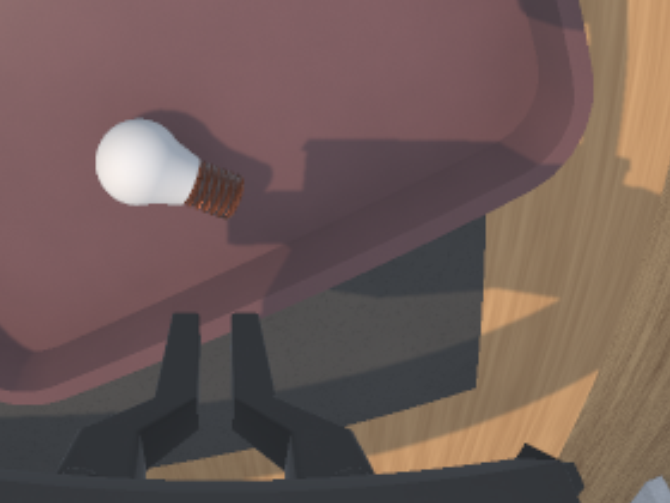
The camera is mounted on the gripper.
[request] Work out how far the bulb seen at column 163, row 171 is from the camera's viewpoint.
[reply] about 142 millimetres
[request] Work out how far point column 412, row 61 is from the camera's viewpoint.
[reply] about 163 millimetres
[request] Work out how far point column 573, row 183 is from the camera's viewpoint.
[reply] about 211 millimetres
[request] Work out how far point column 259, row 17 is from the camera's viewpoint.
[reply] about 145 millimetres
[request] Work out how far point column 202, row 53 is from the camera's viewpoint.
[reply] about 147 millimetres
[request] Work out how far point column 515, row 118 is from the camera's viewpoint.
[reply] about 183 millimetres
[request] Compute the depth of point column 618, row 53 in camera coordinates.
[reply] about 182 millimetres
